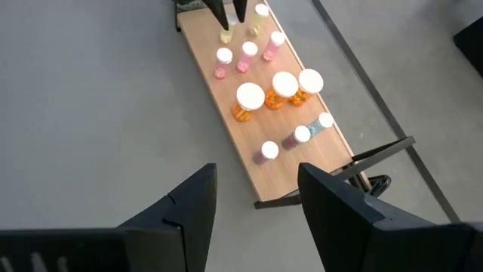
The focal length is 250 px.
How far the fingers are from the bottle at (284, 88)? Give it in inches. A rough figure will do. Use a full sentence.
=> The gap from the gripper tips to the bottle at (284, 88) is around 12 inches.
